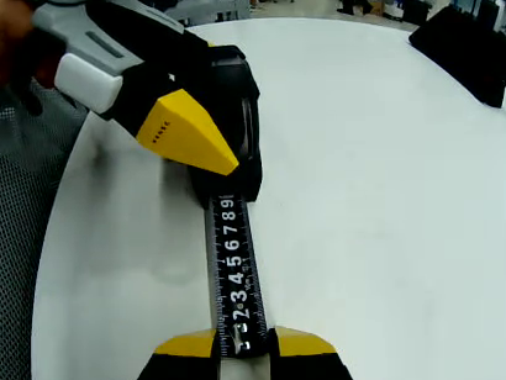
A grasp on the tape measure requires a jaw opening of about 2 cm.
